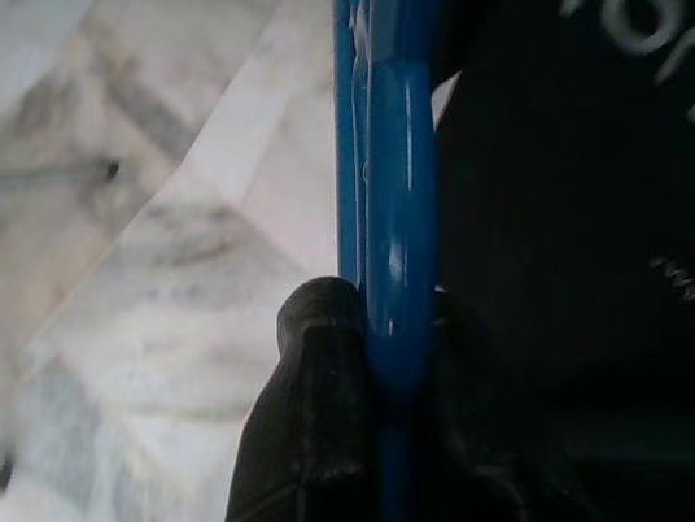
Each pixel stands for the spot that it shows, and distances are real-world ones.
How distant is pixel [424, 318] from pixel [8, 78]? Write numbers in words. one thousand fifty-one millimetres
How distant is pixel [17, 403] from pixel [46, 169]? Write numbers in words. three hundred sixty millimetres
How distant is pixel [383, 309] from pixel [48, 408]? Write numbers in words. seven hundred seventy millimetres
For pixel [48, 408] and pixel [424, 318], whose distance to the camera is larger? pixel [48, 408]
